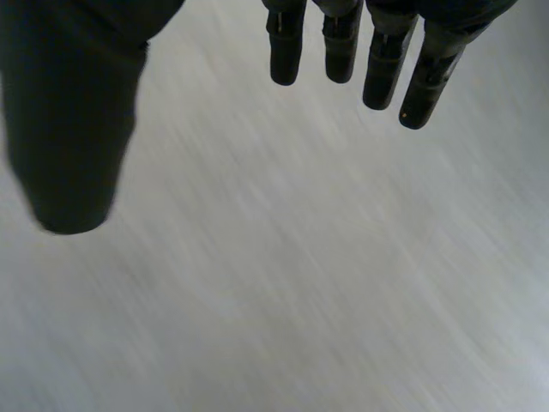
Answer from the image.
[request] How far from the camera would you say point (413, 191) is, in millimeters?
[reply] Approximately 810 mm.
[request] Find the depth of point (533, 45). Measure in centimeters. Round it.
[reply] Approximately 94 cm.
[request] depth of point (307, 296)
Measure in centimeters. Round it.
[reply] Approximately 72 cm.
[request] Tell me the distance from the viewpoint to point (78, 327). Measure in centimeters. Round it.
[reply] Approximately 55 cm.
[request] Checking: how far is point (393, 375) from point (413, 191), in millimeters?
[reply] Approximately 460 mm.
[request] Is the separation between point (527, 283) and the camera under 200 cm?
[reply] Yes.
